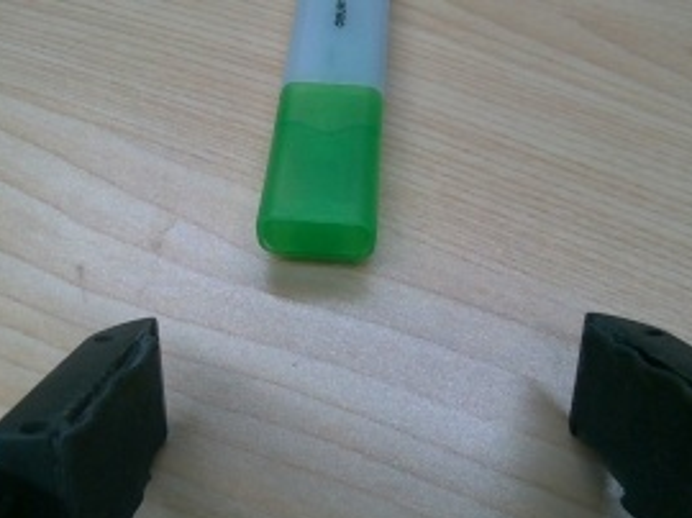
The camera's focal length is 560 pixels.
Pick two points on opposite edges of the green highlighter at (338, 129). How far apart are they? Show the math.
Real size: about 2.3 cm
Endpoints: (276, 126), (380, 132)
Size in the image = sqrt((380 - 276)^2 + (132 - 126)^2) = 104 px
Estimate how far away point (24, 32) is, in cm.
16.2
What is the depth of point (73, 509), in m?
0.060
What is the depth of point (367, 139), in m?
0.119
